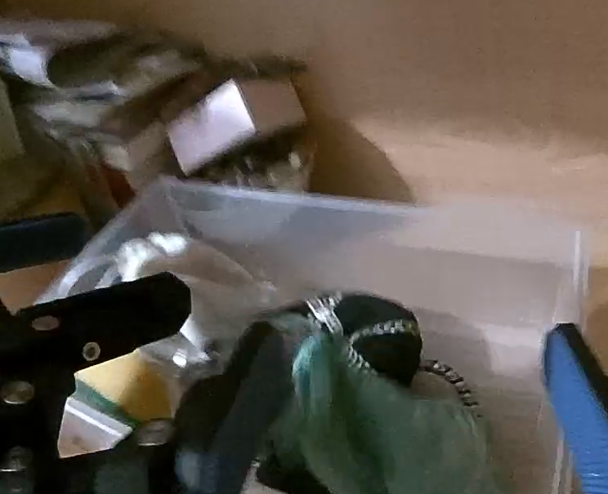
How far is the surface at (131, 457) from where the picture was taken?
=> The surface at (131, 457) sits about 0.076 m away.
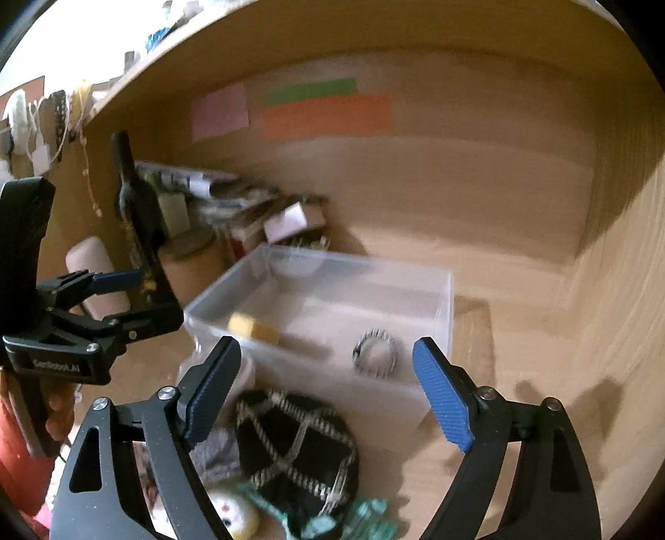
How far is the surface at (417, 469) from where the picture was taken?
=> The surface at (417, 469) sits about 0.159 m away.
